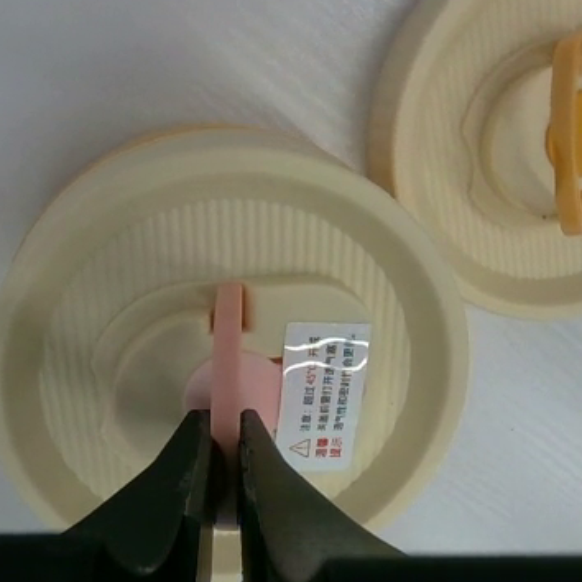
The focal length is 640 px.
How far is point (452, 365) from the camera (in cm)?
15.6
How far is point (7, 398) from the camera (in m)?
0.15
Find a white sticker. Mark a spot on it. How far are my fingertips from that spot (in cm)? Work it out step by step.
Where the fingertips would meet: pixel (222, 427), depth ≈ 14.9 cm
White sticker: pixel (326, 355), depth ≈ 15.0 cm
Forward = object depth - fingertip depth = 15.0 - 14.9 = 0.1 cm
Right of the fingertips ≈ 2.4 cm
Down from the fingertips ≈ -1.7 cm
Straight-line distance = sqrt(forward^2 + right^2 + down^2) = sqrt(0.1^2 + 2.4^2 + (-1.7)^2) = 2.9 cm
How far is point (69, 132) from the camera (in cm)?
18.5
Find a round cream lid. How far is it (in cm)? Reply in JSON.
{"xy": [99, 336], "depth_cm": 14.9}
